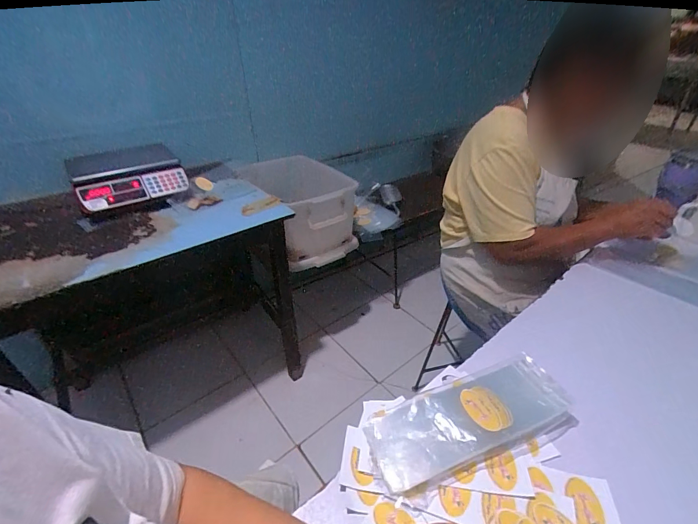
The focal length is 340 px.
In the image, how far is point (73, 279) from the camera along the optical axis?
2.559ft

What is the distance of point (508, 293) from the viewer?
0.891 meters

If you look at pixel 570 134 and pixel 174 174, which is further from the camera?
pixel 174 174

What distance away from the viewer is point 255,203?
1.097 metres

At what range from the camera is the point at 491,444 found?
434 mm

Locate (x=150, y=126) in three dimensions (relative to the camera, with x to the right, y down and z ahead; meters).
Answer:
(-0.707, -0.482, 1.223)

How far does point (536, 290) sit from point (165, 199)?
1.062 metres

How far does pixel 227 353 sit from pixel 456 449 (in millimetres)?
1271

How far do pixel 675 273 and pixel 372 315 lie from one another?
1.241 m

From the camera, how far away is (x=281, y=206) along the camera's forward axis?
1.042m

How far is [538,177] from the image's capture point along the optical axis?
2.558ft

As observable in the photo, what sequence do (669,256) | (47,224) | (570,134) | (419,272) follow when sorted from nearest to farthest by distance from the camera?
1. (570,134)
2. (669,256)
3. (47,224)
4. (419,272)

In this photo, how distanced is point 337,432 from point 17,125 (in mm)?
1396

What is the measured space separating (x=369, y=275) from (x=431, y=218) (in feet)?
1.515

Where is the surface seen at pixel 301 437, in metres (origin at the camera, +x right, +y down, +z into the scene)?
(-0.175, 0.647, 1.261)

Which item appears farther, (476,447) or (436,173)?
(436,173)

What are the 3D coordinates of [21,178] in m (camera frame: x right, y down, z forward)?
(-0.965, -0.246, 1.009)

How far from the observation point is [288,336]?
147.5cm

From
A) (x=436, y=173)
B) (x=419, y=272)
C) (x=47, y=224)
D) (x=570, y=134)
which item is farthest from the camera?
(x=419, y=272)

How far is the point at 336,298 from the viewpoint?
1.841 metres

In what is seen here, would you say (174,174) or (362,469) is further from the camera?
(174,174)

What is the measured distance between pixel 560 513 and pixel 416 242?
5.384ft

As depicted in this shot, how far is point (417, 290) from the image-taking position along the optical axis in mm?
1897
